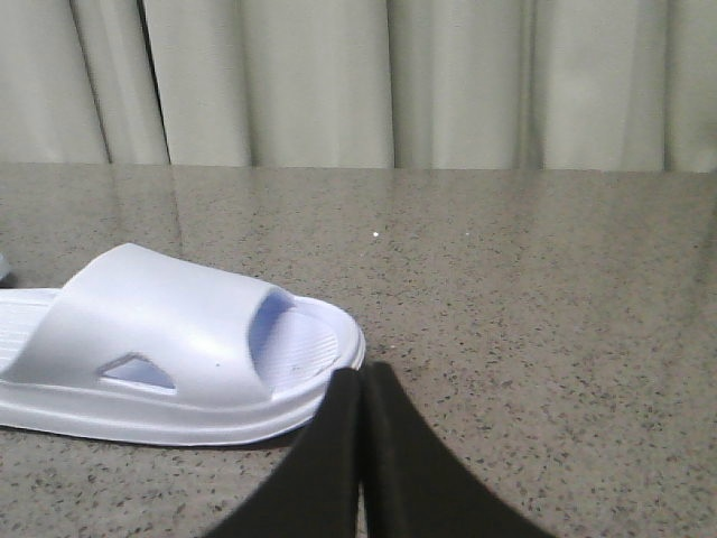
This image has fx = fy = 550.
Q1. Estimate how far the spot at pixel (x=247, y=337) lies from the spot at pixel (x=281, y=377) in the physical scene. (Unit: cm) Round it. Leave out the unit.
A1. 3

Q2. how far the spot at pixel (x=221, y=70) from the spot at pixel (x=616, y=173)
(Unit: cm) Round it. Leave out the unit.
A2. 44

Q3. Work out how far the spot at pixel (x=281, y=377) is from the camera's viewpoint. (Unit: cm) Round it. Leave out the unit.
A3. 24

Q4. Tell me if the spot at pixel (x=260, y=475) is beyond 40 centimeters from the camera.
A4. No.

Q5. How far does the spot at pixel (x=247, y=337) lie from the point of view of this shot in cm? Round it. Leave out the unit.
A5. 23

